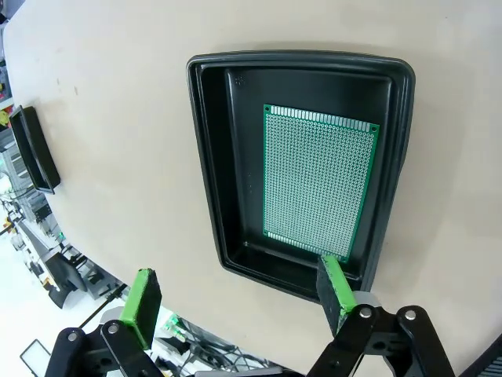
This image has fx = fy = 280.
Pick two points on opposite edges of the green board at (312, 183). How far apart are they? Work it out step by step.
Actual span ~ 7.8 cm
Edge pixels: (264, 173), (365, 194)
Apparent span = sqrt((365 - 264)**2 + (194 - 173)**2) = 103 px
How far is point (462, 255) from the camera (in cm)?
16.7
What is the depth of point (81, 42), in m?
0.254
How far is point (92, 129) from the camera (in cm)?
32.0
